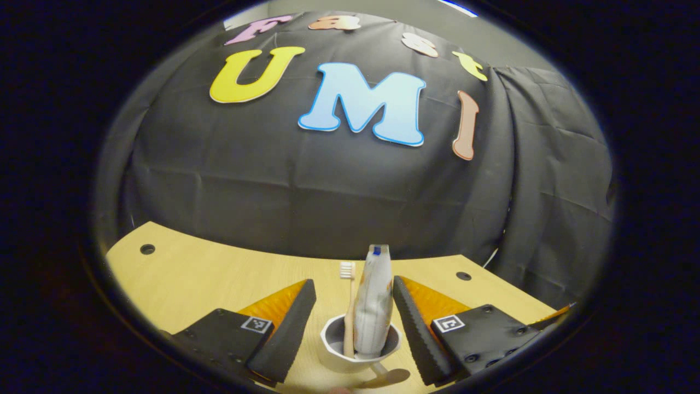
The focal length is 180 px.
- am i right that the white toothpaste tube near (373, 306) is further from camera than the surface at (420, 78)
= no
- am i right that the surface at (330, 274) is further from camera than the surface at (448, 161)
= no
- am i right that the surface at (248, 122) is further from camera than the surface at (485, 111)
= no
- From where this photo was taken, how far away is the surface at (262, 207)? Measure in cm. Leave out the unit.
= 51.0
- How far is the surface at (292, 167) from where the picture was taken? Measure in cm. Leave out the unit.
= 50.4
